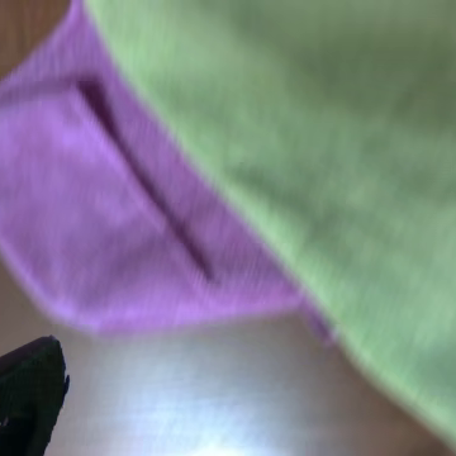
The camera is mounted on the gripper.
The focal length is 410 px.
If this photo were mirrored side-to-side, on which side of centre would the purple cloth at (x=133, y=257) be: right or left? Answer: right
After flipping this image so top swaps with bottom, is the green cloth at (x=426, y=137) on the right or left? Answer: right
